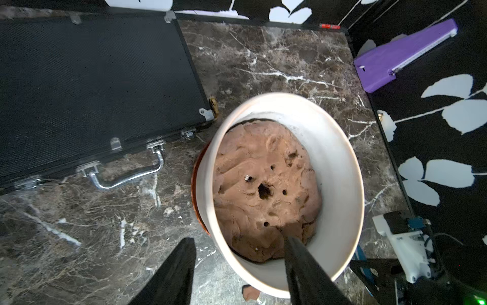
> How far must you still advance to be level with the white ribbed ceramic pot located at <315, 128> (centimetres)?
16.7
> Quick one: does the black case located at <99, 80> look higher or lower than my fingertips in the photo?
higher
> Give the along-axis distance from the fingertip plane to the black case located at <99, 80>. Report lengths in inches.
7.9
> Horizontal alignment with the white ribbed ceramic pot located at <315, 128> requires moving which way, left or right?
right
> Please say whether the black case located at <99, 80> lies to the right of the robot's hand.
no
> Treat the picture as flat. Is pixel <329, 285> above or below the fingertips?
below
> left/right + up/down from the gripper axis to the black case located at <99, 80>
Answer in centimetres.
left 20.4 / up 5.7
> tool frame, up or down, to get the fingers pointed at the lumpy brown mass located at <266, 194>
down
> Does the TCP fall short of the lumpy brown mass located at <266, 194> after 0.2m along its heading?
no
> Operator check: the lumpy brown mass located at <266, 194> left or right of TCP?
right
